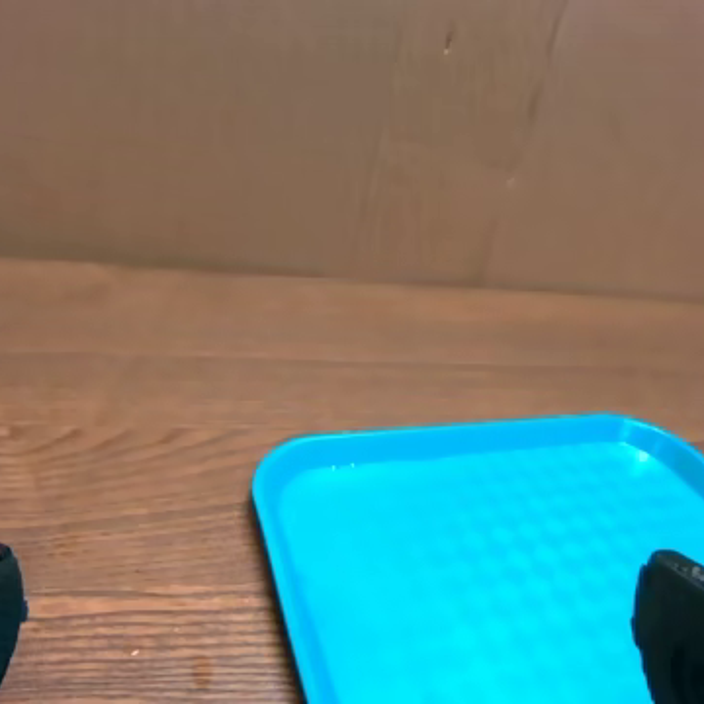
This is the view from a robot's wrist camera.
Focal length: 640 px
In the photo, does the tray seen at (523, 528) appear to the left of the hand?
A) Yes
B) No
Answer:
B) No
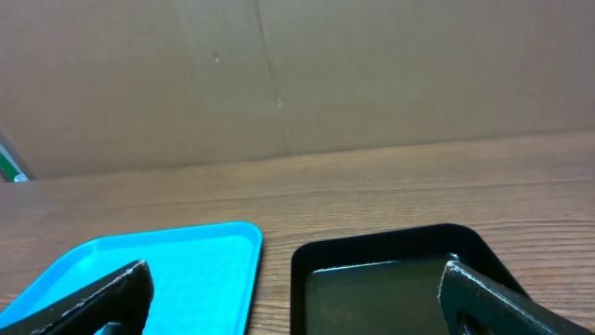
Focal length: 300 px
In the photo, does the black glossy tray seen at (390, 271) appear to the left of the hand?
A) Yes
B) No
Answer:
B) No
